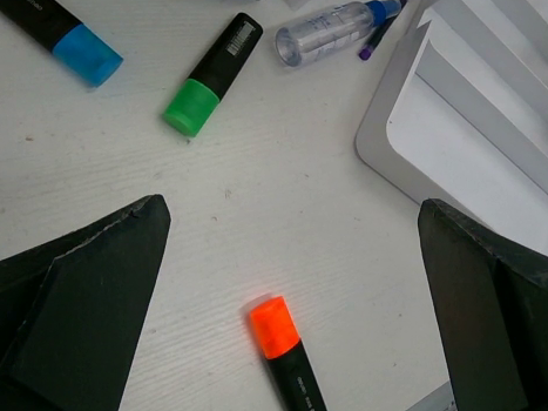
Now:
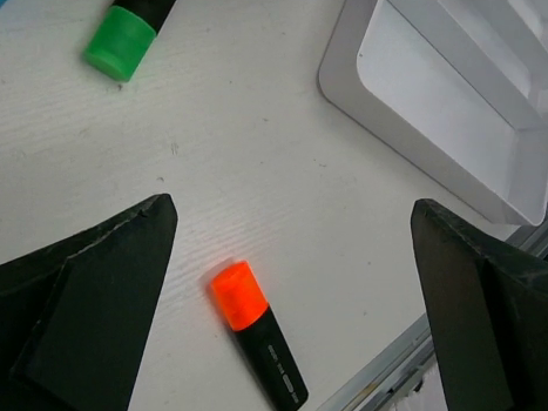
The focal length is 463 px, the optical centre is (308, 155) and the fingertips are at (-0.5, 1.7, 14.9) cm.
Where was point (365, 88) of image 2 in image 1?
[394, 150]
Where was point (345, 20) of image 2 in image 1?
[380, 93]
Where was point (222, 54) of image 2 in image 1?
[272, 119]
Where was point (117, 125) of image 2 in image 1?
[184, 171]
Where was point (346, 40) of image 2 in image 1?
[380, 109]
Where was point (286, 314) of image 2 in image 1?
[320, 357]
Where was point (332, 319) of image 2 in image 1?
[362, 365]
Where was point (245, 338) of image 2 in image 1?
[277, 367]
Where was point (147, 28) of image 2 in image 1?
[212, 96]
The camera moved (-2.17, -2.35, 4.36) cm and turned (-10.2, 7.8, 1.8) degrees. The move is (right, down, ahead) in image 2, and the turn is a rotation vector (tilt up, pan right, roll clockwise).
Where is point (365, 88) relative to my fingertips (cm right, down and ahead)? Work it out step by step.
Same point in image 1: (394, 150)
Lens distortion: small
Without the rotation = (394, 150) rotated by (10.2, -7.8, -1.8) degrees = (329, 65)
Shift in x = 329 − 365 = -36 px
Pixels from centre = 329 − 308 = 21 px
Depth = (focal length × move right − pixels from centre × move ahead) / shift = (463 × (-2.17) − 21 × 4.36) / (-36) = (-1004.71 − 91.56) / (-36) = -1096.27 / (-36) = 30.5 cm
Right of the camera = (x − centre x) × depth / focal length = (365 − 308) × 30.5 / 463 = 3.8 cm
Down from the camera = (y − centre y) × depth / focal length = (88 − 155) × 30.5 / 463 = -4.4 cm
From the fingertips = (right, down, depth) − fingertips = (3.8, -4.4, 30.5) − (-0.5, 1.7, 14.9) = (4.3, -6.1, 15.6) cm
Between the fingers? no
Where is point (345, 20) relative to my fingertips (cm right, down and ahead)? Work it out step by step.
Same point in image 1: (380, 93)
Lens distortion: small
Without the rotation = (380, 93) rotated by (10.2, -7.8, -1.8) degrees = (315, 6)
Shift in x = 315 − 345 = -30 px
Pixels from centre = 315 − 308 = 7 px
Depth = (focal length × move right − pixels from centre × move ahead) / shift = (463 × (-2.17) − 7 × 4.36) / (-30) = (-1004.71 − 30.52) / (-30) = -1035.23 / (-30) = 34.5 cm
Right of the camera = (x − centre x) × depth / focal length = (345 − 308) × 34.5 / 463 = 2.8 cm
Down from the camera = (y − centre y) × depth / focal length = (20 − 155) × 34.5 / 463 = -10.1 cm
From the fingertips = (right, down, depth) − fingertips = (2.8, -10.1, 34.5) − (-0.5, 1.7, 14.9) = (3.3, -11.8, 19.6) cm
Between the fingers? no
